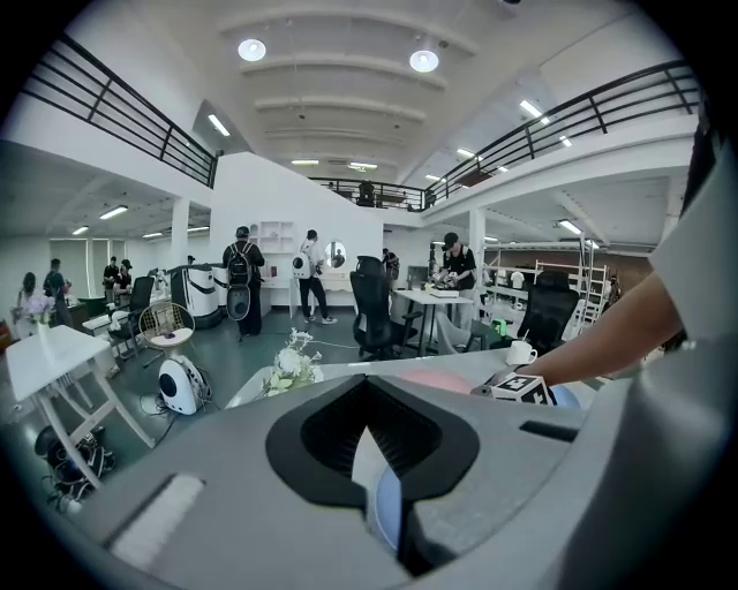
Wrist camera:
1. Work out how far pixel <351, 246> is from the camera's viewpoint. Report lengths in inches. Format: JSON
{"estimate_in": 144.7}
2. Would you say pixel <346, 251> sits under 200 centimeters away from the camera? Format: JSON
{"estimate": false}
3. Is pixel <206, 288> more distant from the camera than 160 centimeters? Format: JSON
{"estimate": true}
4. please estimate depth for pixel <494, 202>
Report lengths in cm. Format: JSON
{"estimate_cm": 254.5}
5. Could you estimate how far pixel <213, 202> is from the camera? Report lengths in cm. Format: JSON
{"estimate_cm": 286.4}
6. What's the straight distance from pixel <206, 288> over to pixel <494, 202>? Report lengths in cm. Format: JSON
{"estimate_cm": 525.6}
